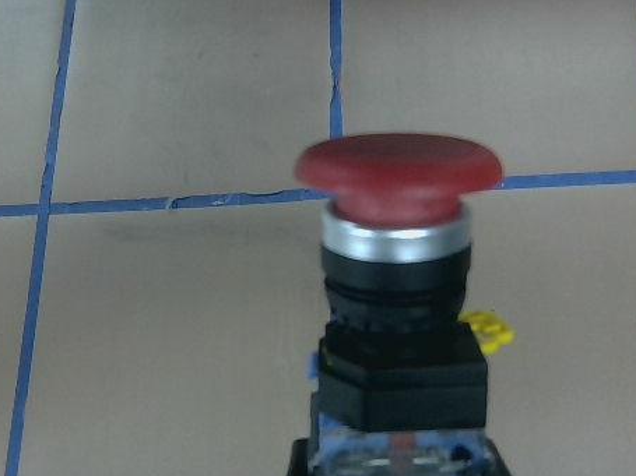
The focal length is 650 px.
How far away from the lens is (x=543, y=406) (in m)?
0.42

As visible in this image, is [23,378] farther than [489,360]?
Yes

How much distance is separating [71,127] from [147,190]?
0.09m

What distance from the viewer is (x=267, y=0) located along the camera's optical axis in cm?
55.0

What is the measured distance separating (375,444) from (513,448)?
0.32m

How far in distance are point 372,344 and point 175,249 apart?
0.39 m

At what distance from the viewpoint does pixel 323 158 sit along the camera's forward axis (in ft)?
0.42

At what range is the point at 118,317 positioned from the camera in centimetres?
49.3

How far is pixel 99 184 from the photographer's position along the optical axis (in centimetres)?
52.9

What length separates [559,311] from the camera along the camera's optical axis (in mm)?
436

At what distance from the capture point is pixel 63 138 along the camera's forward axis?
54.8 centimetres

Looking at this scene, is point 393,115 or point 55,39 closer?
point 393,115

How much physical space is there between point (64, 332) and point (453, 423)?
42.8 centimetres

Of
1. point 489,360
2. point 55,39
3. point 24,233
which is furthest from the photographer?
point 55,39

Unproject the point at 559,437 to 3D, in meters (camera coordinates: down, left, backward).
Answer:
(0.130, -0.157, -0.414)

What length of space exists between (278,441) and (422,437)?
1.075 feet

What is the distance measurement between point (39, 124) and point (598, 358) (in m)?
0.47

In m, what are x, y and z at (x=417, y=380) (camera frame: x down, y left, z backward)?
(0.028, -0.020, -0.127)

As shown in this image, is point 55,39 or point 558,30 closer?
point 558,30

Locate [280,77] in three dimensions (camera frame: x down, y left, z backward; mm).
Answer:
(-130, 30, -527)

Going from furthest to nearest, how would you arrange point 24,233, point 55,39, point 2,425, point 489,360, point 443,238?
1. point 55,39
2. point 24,233
3. point 2,425
4. point 489,360
5. point 443,238

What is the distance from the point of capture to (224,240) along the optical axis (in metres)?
0.49

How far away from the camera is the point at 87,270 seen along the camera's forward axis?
1.670ft
